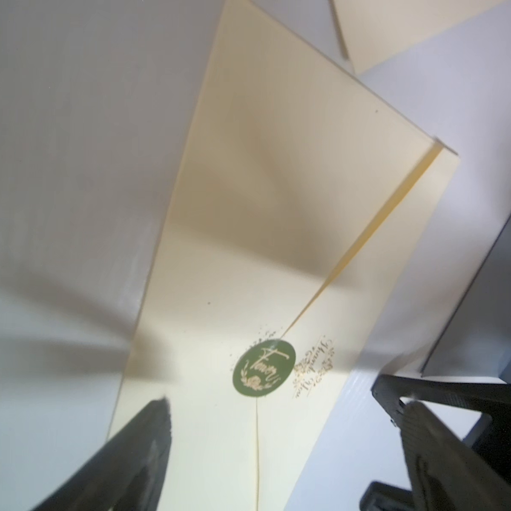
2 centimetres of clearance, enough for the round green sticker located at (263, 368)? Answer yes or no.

no

